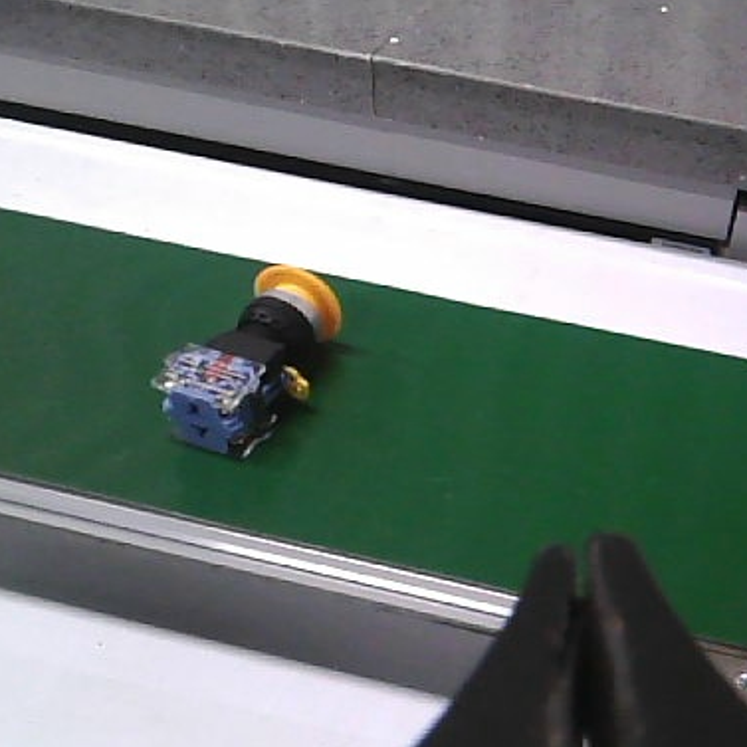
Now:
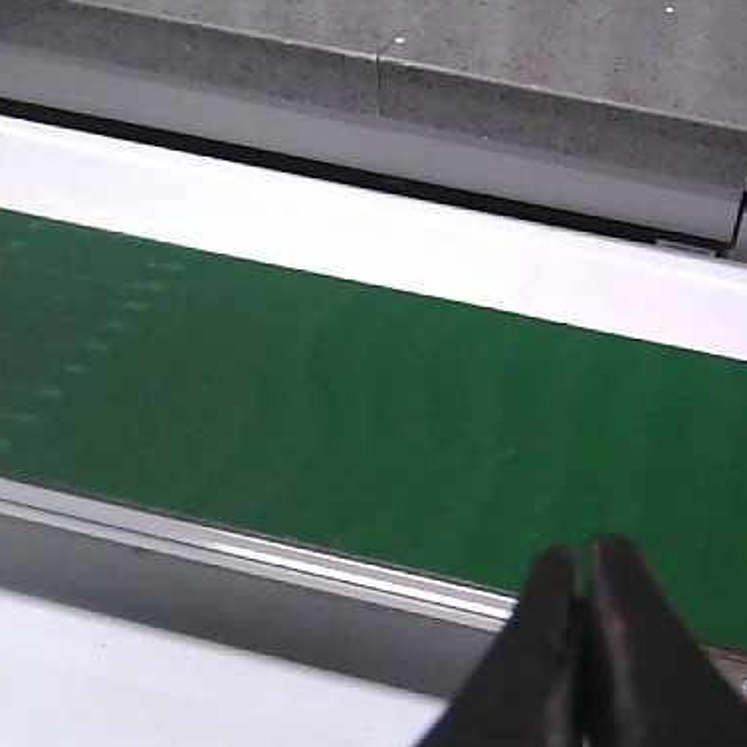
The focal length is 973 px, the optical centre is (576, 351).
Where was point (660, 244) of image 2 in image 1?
[656, 243]
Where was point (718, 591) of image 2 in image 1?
[712, 586]
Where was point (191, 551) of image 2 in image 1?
[192, 551]
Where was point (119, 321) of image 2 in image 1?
[114, 321]
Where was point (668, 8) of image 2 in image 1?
[663, 8]
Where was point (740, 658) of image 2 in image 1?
[734, 653]
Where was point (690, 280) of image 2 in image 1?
[685, 278]
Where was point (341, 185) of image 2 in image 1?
[336, 185]
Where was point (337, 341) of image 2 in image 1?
[332, 340]
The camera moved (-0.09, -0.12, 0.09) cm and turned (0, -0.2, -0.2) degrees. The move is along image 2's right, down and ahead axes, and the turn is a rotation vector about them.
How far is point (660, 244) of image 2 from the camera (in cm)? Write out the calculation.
Match in image 1: (656, 243)
Lens distortion: small
Corrected for the turn = (656, 243) rotated by (0, 0.2, 0.2) degrees = (660, 243)
Disparity in y = 243 - 244 = -1 px, too small to triangulate
Depth by eye ≈ 62.4 cm
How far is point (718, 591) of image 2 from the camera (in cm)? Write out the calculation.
Match in image 1: (712, 586)
Lens distortion: small
Corrected for the turn = (712, 586) rotated by (0, 0.2, 0.2) degrees = (715, 587)
Disparity in y = 587 - 591 = -4 px, too small to triangulate
Depth by eye ≈ 33.4 cm
